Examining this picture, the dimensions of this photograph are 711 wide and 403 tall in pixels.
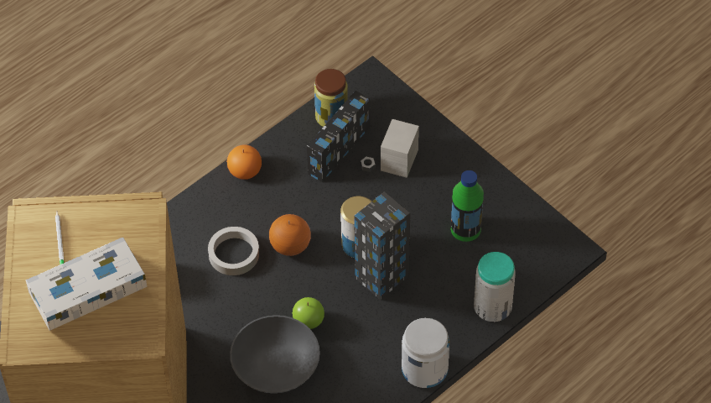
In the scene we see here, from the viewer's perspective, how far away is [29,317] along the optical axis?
3.25 meters

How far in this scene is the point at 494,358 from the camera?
15.638 ft

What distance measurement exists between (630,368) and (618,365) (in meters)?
0.03

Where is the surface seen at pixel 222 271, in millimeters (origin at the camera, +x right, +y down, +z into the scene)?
(-254, 134, 3806)

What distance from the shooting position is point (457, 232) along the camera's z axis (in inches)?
150.94

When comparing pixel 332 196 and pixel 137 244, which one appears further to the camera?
pixel 332 196

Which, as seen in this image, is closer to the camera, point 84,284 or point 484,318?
point 84,284

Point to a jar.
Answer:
(494, 286)

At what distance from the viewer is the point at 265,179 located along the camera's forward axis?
394.0 cm

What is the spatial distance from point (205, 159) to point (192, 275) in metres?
1.33

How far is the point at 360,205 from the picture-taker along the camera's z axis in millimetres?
3752

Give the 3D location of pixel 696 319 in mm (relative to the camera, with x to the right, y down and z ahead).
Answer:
(826, 285, 4823)

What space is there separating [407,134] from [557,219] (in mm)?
335

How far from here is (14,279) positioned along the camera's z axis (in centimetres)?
328.9

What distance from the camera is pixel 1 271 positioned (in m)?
4.92

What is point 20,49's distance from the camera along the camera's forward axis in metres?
5.34

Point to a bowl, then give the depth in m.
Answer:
[274,353], 3.703 m

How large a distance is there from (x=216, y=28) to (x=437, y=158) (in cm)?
155.2

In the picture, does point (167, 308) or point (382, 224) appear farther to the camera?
point (382, 224)
